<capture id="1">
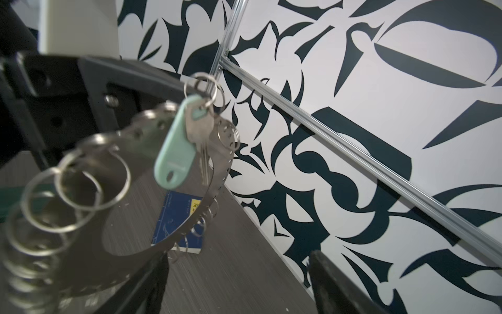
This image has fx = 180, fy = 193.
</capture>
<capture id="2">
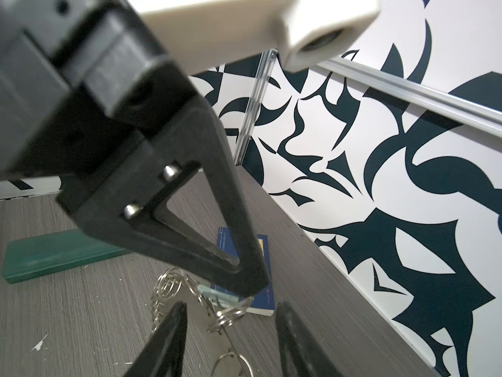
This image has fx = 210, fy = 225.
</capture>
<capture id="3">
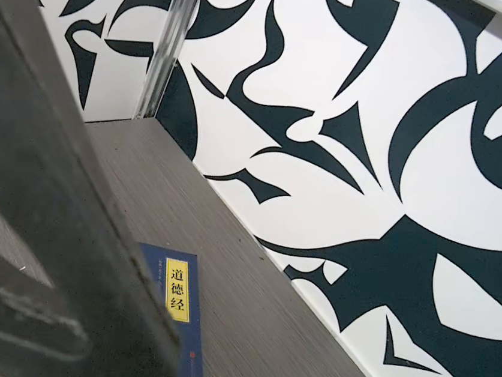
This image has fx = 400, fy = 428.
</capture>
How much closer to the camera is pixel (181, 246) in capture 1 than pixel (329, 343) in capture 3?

13.5 cm.

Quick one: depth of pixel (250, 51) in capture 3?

About 69.4 cm.

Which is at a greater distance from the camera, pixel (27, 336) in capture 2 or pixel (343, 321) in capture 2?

Pixel (343, 321) in capture 2.

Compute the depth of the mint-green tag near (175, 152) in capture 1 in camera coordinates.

About 9.3 cm.

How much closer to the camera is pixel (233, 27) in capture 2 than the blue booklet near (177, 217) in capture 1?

45.6 cm.

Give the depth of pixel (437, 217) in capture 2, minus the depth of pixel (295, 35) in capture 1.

-10.1 cm.

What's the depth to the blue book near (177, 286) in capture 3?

About 51.2 cm.

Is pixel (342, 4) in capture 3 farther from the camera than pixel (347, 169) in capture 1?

Yes.

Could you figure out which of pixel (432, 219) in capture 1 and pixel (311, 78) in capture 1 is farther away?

Pixel (311, 78) in capture 1.

